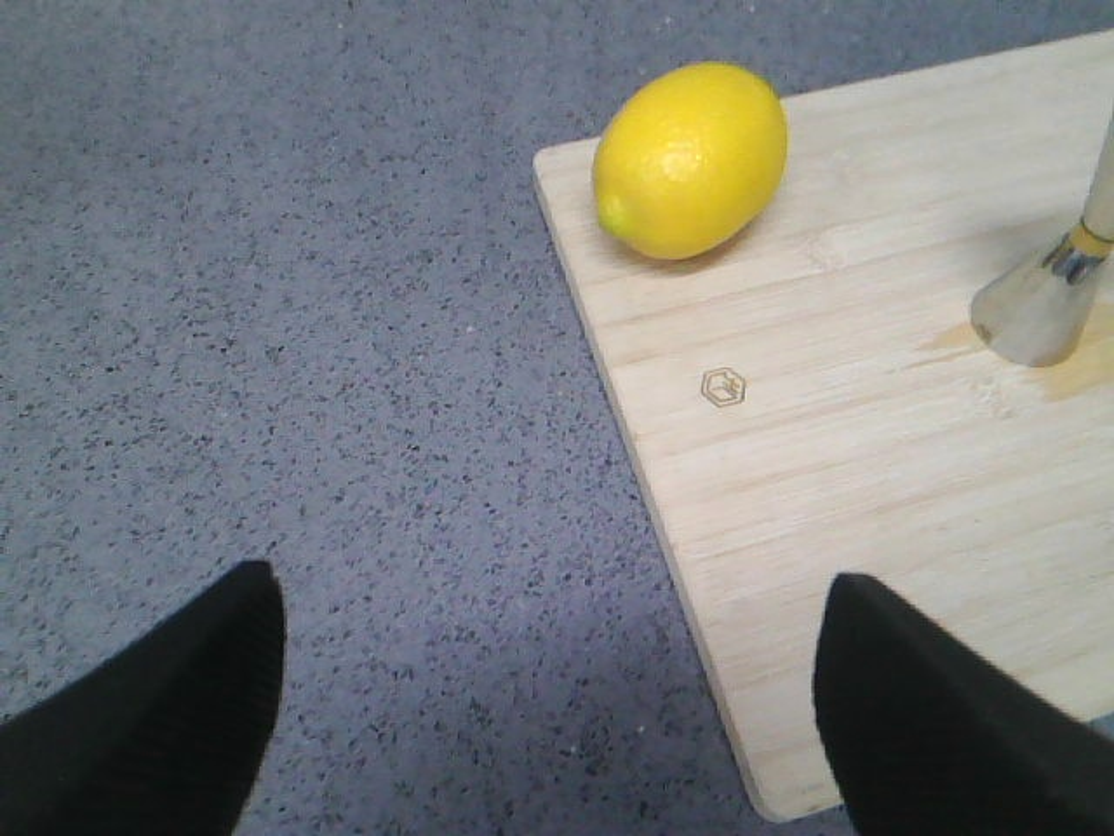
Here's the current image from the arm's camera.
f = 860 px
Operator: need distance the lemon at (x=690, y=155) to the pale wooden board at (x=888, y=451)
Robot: I get 12.7 cm.
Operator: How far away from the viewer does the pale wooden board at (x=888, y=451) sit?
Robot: 30.8 cm, roughly.
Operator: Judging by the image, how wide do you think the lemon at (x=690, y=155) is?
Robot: Roughly 7.9 cm.
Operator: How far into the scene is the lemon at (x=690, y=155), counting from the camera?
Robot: I'd estimate 30.5 cm.
